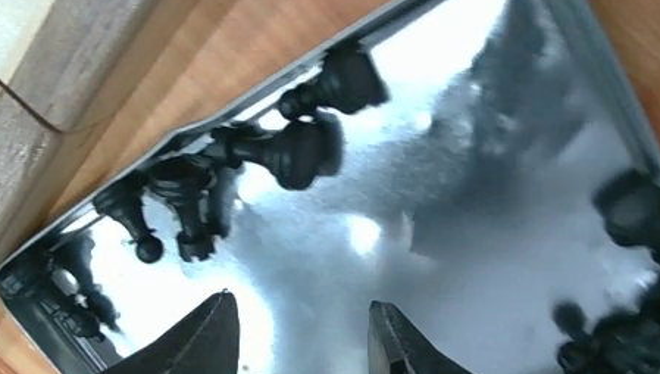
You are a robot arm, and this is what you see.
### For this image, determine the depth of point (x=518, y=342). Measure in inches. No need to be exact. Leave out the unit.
7

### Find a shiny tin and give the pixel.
(x=619, y=93)

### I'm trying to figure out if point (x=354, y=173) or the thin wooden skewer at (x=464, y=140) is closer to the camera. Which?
Not visible.

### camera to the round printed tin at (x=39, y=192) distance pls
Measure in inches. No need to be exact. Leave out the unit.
Can't see any round printed tin.

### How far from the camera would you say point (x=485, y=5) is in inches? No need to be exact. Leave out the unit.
6

